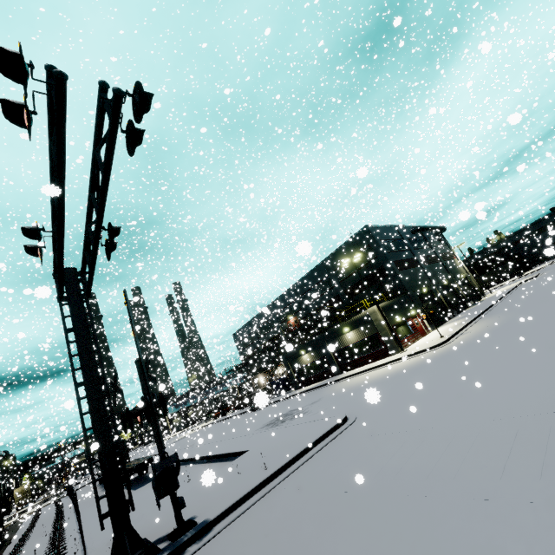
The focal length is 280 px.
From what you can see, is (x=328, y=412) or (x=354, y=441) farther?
(x=328, y=412)

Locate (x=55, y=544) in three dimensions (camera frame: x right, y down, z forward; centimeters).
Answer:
(-1105, 1325, 1379)

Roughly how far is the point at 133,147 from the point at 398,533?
8562 millimetres

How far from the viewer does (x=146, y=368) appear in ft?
30.2

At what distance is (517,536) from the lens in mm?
3619

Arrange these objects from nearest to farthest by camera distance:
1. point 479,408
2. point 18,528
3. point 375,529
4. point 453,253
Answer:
point 375,529 → point 479,408 → point 18,528 → point 453,253

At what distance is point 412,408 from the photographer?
729 centimetres

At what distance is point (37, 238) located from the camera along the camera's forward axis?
690cm

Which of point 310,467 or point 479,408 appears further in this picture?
point 310,467

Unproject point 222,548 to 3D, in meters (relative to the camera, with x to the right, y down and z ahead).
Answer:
(-1.33, 6.55, 6.71)

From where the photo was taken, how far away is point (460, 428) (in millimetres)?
7137

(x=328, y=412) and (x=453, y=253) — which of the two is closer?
(x=328, y=412)

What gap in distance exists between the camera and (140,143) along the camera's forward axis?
239 inches

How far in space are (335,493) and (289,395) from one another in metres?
30.0

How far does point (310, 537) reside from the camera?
18.2ft

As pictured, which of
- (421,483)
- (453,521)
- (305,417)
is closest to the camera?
(453,521)

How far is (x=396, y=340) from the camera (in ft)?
83.4

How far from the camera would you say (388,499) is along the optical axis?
18.5 feet

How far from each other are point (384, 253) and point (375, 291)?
515 cm

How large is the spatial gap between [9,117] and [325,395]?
2398 centimetres

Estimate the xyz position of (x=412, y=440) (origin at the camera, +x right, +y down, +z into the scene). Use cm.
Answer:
(377, 454, 775)

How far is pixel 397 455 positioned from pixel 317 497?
2314 mm

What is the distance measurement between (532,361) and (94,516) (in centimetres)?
2439
